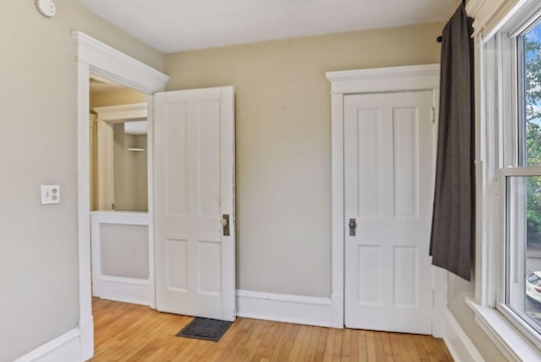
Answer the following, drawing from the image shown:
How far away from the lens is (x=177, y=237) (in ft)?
9.32

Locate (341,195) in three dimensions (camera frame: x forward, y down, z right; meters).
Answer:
(2.53, 0.12, 0.59)

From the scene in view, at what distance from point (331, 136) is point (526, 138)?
130 cm

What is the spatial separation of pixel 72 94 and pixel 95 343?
1847 millimetres

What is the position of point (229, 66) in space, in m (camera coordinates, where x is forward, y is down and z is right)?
(2.85, -1.05, -0.38)

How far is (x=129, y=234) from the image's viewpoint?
3.22 metres

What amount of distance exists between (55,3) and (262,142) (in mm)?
1686

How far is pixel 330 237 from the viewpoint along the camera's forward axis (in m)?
2.59

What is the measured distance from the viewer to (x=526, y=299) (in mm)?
1480

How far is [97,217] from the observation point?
3.35 m

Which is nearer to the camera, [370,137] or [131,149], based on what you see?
[370,137]

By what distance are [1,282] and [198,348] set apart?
4.25ft

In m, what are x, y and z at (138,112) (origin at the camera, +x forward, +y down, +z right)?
(3.54, -0.78, -1.51)

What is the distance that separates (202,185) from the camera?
9.05 feet

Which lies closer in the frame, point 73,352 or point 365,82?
point 73,352

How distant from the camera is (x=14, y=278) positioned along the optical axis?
175cm

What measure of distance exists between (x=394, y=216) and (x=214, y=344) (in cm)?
172

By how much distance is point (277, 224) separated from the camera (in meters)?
2.71

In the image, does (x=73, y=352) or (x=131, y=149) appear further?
(x=131, y=149)

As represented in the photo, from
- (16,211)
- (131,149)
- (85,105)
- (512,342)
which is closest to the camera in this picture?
(512,342)

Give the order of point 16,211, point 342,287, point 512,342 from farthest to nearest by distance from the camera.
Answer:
point 342,287, point 16,211, point 512,342

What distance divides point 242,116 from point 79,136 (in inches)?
50.3

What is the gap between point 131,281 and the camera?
3164 mm
